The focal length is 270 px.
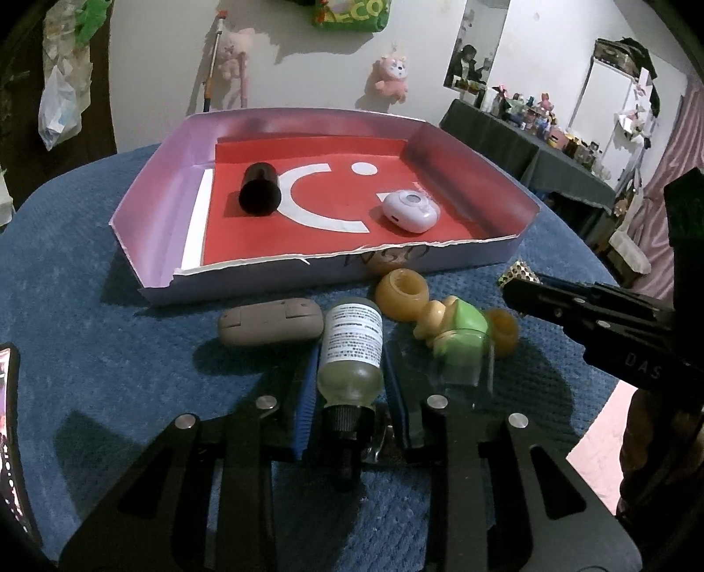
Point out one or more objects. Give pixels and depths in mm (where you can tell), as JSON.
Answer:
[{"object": "grey-brown oval case", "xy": [270, 327], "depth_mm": 114}, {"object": "green-capped toy", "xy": [457, 339], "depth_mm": 137}, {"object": "shallow purple cardboard tray", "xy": [145, 193], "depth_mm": 139}, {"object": "round worktop", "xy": [79, 272]}]

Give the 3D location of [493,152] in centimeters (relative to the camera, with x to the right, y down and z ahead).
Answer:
(68.0, -60.4, 104.6)

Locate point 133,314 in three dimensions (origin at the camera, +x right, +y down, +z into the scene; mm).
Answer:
(-144, 22, 138)

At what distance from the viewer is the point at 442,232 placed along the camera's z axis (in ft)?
0.808

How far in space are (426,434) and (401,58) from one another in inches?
58.36

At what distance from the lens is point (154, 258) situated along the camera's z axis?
152 millimetres

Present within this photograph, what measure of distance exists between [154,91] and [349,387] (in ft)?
4.906

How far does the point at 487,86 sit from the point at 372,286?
1.730 m

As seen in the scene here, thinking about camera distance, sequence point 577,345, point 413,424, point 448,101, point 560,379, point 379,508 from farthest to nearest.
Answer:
1. point 448,101
2. point 577,345
3. point 560,379
4. point 379,508
5. point 413,424

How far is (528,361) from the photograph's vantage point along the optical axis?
0.165m

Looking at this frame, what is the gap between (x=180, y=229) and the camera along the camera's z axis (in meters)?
0.198

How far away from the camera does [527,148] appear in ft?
2.793

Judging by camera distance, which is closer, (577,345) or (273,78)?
(577,345)

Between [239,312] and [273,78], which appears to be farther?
[273,78]

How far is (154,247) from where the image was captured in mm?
153

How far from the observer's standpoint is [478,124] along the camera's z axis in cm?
109.9

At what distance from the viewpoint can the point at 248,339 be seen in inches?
4.46
